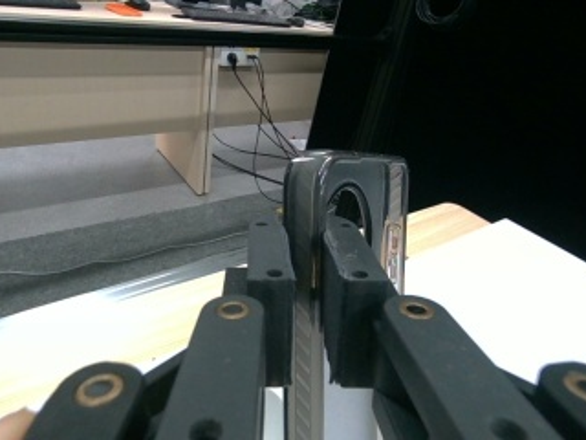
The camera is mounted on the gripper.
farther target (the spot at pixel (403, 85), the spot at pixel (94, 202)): the spot at pixel (94, 202)
